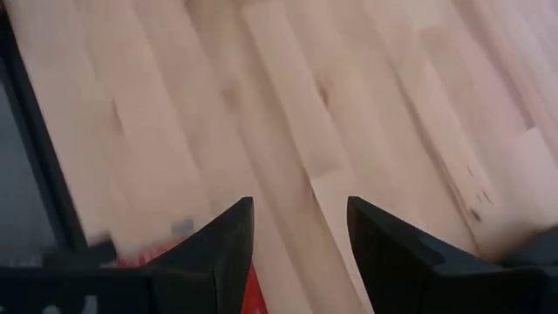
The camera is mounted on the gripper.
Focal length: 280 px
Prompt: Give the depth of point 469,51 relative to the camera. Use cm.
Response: I'd say 32.6cm.

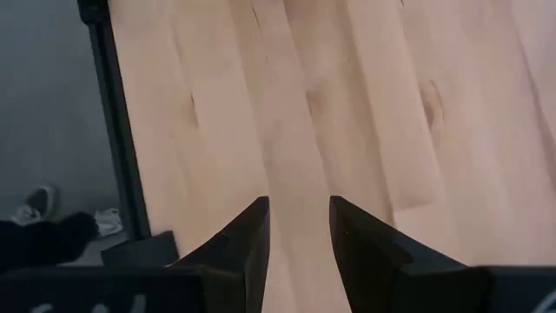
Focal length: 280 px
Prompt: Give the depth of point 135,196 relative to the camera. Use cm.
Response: I'd say 23.6cm.

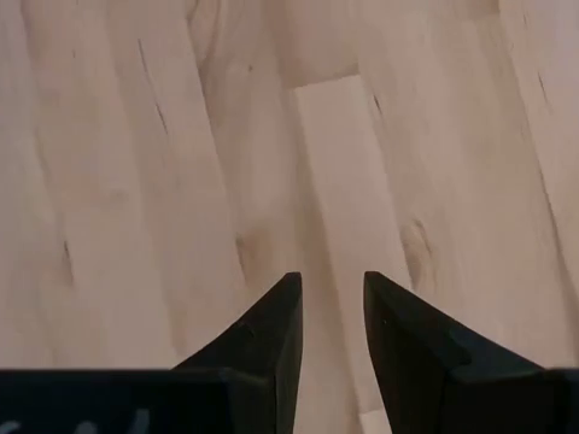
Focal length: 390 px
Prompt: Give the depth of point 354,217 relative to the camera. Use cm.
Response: I'd say 22.6cm.

